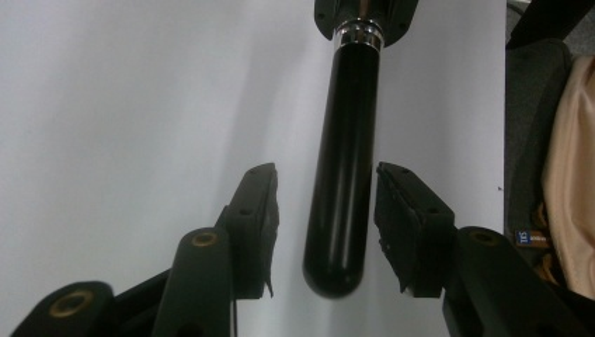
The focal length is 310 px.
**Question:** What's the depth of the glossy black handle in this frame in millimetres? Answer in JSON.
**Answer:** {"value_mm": 84}

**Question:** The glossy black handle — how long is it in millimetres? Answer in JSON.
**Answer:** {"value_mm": 81}

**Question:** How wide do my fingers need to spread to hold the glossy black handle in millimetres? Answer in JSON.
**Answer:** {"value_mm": 16}

